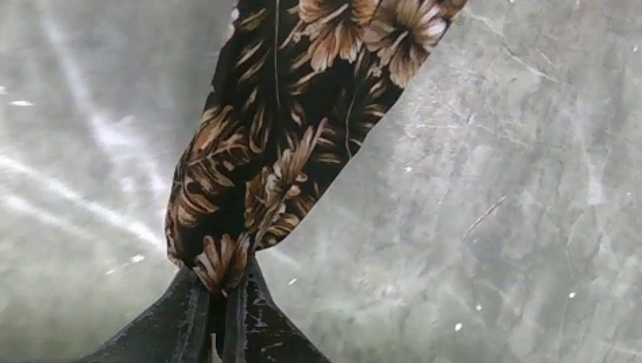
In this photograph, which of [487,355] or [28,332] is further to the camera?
[487,355]

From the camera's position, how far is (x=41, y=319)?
21.1cm

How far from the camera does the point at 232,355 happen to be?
8.3cm

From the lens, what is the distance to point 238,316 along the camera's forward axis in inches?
3.85

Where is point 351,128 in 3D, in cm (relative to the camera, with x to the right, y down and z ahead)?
(0.7, -1.2, 13.6)

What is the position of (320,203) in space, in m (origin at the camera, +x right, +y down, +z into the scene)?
(-0.001, 0.008, 0.209)

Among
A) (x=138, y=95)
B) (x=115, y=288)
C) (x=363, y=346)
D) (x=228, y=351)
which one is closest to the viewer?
(x=228, y=351)

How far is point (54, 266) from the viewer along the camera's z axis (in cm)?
20.5

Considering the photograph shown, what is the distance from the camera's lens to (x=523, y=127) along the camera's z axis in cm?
20.8

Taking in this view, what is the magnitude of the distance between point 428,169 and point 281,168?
0.304 ft

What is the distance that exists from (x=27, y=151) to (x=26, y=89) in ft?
0.071

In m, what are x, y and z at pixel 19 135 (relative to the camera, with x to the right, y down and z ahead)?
(-0.102, -0.016, 0.187)

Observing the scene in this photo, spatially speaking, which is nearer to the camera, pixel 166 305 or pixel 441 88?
pixel 166 305

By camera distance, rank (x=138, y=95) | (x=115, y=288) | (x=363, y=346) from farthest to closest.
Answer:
(x=363, y=346) → (x=115, y=288) → (x=138, y=95)

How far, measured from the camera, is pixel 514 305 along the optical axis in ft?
0.763

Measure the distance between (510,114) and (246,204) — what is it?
11.6cm

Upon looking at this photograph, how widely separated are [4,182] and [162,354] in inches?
5.72

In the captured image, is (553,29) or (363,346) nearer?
(553,29)

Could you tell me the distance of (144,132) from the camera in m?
0.192

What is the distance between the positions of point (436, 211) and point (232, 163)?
0.359 ft

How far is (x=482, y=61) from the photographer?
198 millimetres

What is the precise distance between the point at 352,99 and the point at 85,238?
0.122 metres

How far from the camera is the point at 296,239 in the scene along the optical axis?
21.2cm
